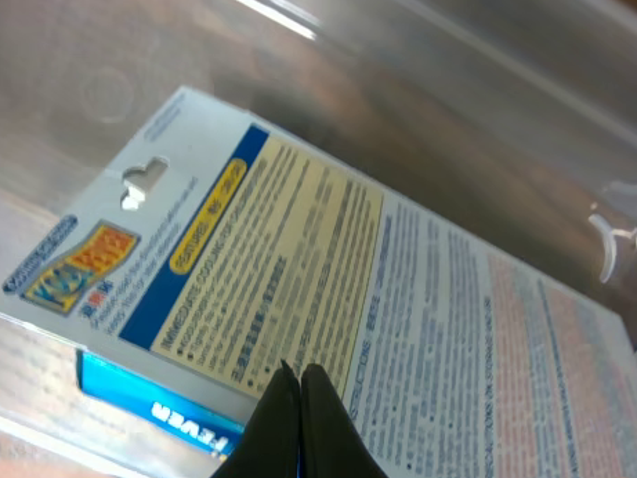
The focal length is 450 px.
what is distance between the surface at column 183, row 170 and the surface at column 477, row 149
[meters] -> 0.122 metres.
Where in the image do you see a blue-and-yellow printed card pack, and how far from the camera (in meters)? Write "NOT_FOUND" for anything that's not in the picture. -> column 274, row 253, 0.131 metres
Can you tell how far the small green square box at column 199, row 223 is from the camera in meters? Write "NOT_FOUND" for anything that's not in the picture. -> NOT_FOUND
